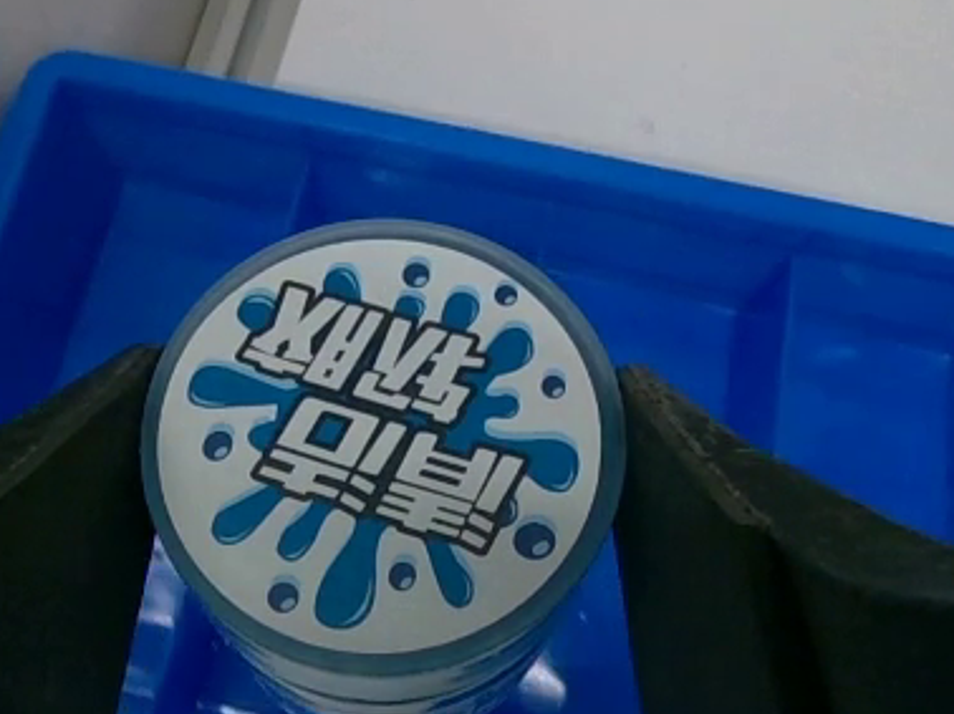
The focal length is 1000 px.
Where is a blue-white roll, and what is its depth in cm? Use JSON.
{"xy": [384, 440], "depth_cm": 12.6}
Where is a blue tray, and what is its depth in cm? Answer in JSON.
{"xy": [927, 364], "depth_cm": 37.3}
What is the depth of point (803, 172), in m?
0.400
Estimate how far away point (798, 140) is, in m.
0.405
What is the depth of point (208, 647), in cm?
32.5
